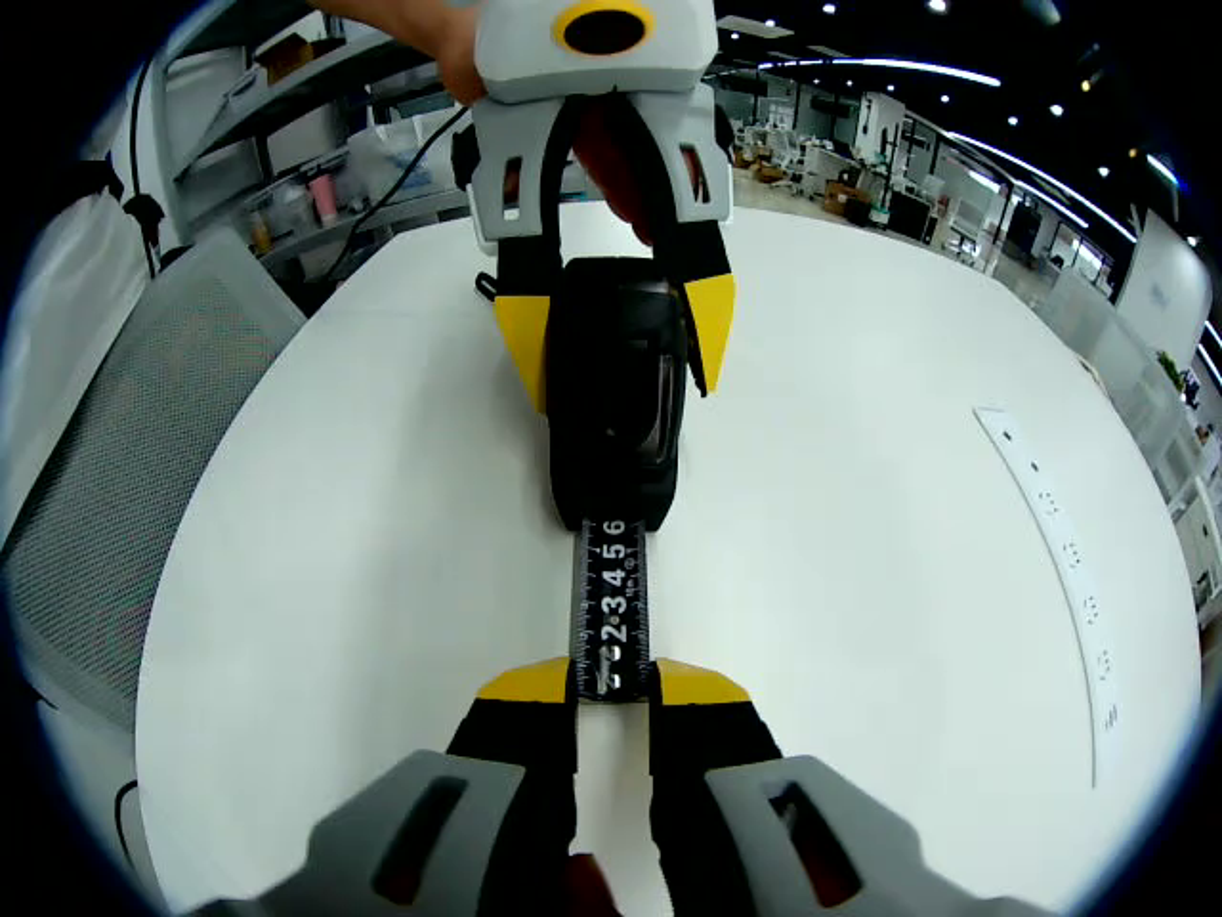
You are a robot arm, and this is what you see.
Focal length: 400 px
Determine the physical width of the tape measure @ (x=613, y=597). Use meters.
0.023m

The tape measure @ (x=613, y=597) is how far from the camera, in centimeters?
12.8cm

